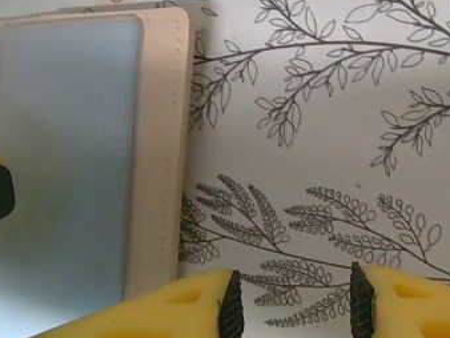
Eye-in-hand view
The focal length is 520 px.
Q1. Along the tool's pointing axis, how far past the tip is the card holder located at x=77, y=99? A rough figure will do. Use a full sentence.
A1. Along the tool axis, the card holder located at x=77, y=99 sits beyond the tool tip by 7 centimetres.

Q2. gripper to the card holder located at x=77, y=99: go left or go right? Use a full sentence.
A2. Horizontally, the card holder located at x=77, y=99 is offset from the gripper to the left.

